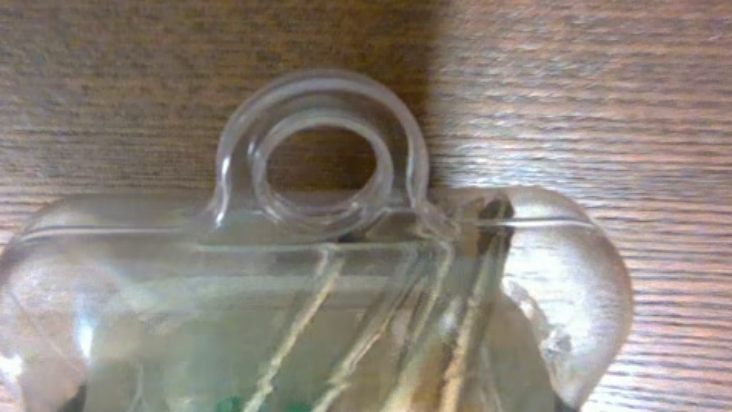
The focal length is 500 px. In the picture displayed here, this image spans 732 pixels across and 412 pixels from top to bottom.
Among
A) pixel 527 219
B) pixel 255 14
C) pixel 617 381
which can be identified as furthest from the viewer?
pixel 617 381

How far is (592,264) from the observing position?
0.114 m

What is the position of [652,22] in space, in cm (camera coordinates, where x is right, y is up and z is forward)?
(4.9, 3.2, 9.1)

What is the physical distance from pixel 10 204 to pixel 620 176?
126 mm

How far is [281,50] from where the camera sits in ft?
0.288

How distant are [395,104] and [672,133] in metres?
0.053

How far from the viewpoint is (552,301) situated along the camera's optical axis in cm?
11.8

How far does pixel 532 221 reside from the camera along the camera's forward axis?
108 millimetres

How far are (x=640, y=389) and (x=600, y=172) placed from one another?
6.3 centimetres

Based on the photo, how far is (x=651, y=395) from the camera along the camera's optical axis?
5.24 inches

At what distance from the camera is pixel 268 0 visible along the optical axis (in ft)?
0.275

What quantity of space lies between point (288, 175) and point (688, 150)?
77mm

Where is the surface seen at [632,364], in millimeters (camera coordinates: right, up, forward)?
(63, -38, 128)

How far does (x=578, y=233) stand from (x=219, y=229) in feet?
0.246

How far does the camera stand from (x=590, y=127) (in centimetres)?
9.9

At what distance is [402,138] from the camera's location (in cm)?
9.7

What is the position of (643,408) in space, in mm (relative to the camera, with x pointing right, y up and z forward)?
(69, -51, 135)

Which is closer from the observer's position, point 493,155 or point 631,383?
point 493,155

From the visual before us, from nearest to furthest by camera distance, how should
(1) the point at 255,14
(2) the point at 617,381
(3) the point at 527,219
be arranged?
(1) the point at 255,14 < (3) the point at 527,219 < (2) the point at 617,381

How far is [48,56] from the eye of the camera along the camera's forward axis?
0.086 meters

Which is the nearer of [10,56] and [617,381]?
[10,56]

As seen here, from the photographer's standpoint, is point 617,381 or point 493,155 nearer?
point 493,155

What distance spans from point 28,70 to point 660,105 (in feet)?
0.387
